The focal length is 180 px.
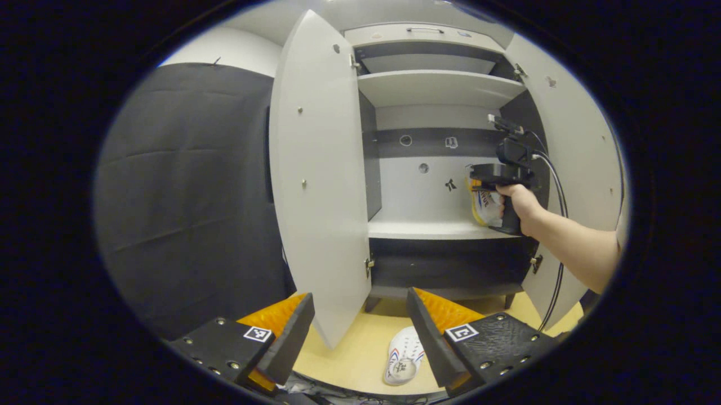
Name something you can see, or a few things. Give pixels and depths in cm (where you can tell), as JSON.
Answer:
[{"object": "yellowish floor", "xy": [355, 360]}, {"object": "white shoe", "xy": [405, 355]}, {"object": "cable", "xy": [562, 198]}, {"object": "shoe cabinet", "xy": [439, 228], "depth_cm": 44.4}]

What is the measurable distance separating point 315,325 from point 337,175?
0.281 metres

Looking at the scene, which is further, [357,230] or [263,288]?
[263,288]

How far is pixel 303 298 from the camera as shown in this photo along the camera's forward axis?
5.23 inches

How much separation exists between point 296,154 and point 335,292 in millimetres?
253

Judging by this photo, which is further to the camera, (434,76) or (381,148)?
(381,148)

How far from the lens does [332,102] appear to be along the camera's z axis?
0.825ft

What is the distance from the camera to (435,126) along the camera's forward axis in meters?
0.517

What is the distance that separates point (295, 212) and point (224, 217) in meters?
0.741

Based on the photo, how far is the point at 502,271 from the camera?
419 mm

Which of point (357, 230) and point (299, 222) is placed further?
point (357, 230)

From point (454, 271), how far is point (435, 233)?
233 mm

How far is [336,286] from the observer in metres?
0.280

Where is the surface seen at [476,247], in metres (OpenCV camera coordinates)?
(0.430, 0.178, 0.551)

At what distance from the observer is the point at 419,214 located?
60.9 centimetres

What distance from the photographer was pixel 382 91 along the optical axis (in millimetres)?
432

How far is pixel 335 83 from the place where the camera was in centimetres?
25.7

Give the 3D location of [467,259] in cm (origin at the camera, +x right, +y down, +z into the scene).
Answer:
(39.5, 22.7, 55.2)
